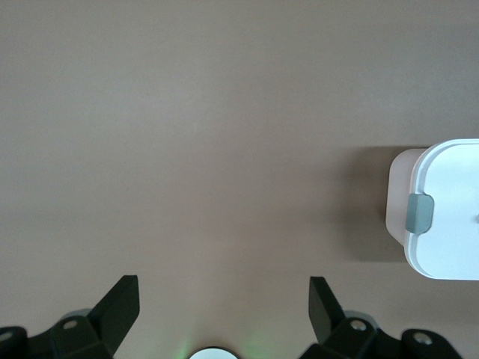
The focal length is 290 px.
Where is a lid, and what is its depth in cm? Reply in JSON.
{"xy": [441, 243], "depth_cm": 47.2}
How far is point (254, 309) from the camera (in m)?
0.667
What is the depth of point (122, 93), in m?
0.589
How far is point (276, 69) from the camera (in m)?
0.576
